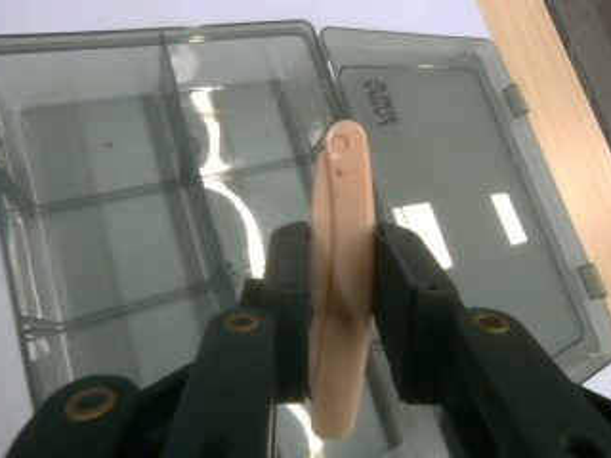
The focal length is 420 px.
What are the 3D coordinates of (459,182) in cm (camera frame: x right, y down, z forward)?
(8.5, -2.6, 23.0)

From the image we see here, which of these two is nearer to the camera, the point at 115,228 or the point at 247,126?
the point at 115,228

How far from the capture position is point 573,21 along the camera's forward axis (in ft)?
4.398

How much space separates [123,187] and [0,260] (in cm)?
5.3

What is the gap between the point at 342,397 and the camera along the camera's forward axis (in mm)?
91

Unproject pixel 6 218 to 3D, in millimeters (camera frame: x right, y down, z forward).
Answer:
(-95, -3, 130)

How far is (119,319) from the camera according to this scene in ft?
0.545

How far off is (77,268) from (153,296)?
0.105ft

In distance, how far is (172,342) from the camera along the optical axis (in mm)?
170

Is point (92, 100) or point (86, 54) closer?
point (86, 54)

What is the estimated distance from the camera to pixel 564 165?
0.291 meters

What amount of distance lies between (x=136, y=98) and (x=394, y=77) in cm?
13.3

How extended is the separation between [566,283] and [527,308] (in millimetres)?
31

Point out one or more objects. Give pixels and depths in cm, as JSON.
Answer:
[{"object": "flat peach-coloured stick", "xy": [340, 180], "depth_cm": 8.3}]

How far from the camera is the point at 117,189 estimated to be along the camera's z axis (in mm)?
178

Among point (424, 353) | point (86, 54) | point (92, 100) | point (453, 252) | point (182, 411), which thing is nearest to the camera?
point (182, 411)

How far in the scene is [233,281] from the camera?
0.181 meters

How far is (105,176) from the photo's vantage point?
17.8 centimetres
